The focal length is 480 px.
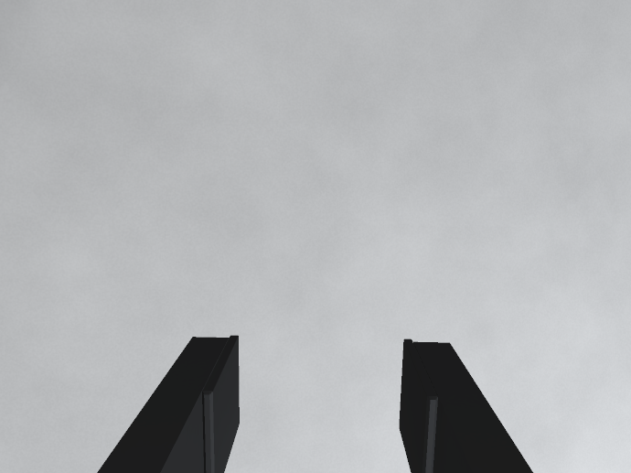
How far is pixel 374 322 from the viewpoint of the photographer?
0.636 ft

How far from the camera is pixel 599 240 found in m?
0.212

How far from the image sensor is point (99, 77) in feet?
0.548

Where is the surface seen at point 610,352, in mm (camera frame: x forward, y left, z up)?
(218, -136, -53)

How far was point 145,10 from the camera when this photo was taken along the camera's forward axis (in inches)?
6.63

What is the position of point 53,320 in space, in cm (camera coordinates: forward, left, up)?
(17.0, 9.3, -3.0)

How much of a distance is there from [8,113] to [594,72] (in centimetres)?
23.2

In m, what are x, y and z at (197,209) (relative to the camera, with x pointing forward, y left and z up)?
(0.177, 0.044, 0.010)

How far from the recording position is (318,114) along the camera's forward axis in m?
0.183

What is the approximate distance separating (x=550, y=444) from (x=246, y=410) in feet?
0.456

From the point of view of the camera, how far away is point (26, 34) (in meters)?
0.162

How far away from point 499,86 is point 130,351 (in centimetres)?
18.0

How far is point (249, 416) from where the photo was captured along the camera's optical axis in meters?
0.186

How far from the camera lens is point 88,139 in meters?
0.168

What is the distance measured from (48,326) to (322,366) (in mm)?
102

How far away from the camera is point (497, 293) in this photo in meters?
0.204

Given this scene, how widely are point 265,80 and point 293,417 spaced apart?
0.132 meters

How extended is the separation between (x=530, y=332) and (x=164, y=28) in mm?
193
